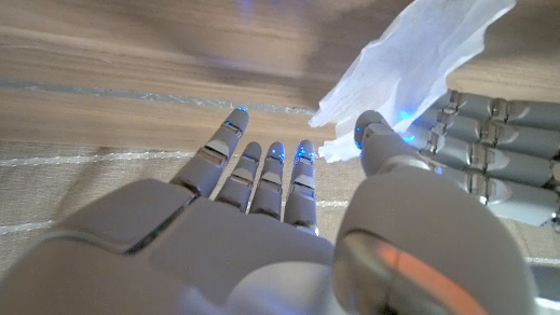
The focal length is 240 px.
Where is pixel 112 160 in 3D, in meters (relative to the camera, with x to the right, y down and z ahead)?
(-0.329, 0.005, 0.484)

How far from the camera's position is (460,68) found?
20.3 cm

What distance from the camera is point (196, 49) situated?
186mm

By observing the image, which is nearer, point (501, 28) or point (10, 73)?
point (501, 28)

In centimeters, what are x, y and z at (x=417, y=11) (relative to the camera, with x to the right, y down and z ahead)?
(7.9, -7.8, 13.7)

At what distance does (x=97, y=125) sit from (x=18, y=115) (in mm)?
82

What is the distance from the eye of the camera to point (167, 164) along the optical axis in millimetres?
505

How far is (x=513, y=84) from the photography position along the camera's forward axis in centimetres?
22.8

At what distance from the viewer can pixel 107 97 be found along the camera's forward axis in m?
0.269

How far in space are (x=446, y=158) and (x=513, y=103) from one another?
2.17 inches

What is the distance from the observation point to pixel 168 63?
20.5cm

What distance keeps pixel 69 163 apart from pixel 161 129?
0.791ft

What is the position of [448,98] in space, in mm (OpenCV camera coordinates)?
(127, -41, 180)

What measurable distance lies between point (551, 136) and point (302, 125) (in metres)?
0.246

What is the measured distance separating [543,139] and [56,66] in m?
0.367

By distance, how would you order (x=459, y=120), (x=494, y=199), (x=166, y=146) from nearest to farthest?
(x=494, y=199), (x=459, y=120), (x=166, y=146)

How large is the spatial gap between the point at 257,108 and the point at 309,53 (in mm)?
115

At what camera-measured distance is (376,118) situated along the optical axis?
0.120 metres

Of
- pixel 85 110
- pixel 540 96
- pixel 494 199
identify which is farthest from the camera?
pixel 85 110

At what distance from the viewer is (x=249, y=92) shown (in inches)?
9.93

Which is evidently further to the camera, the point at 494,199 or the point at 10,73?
the point at 10,73

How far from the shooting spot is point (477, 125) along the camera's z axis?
0.164 metres

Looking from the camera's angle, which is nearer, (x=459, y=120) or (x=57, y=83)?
(x=459, y=120)
